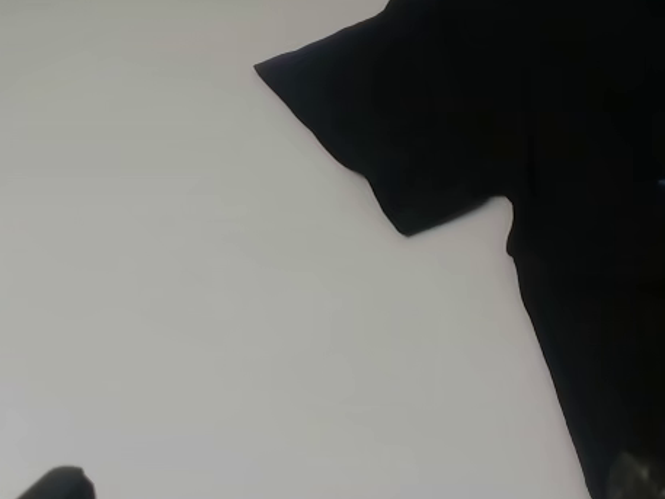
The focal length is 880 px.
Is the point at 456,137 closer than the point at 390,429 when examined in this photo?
No

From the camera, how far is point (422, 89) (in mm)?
575

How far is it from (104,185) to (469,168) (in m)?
0.22

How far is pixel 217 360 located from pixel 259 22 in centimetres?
29.4

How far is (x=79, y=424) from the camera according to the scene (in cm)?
42.6

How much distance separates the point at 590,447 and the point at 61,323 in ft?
0.90

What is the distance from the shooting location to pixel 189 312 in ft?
1.55

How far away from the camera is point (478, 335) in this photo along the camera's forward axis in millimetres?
466

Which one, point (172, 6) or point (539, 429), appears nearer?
point (539, 429)

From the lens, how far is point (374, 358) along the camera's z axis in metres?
0.46

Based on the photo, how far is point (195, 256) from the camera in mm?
498

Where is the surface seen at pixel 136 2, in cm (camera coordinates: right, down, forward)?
(-14.5, -18.2, 65.7)

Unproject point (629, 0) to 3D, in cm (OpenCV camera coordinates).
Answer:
(20.3, -17.0, 62.1)

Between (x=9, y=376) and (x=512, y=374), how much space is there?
0.26m

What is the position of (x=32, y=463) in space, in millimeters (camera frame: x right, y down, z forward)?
(-141, 100, 411)

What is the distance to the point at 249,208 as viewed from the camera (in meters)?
0.53

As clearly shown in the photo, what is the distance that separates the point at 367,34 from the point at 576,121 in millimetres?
153

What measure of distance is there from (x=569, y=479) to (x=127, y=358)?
0.23 m

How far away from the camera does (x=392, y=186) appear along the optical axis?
21.02 inches

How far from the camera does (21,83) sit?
1.940ft

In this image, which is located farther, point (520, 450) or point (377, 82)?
point (377, 82)
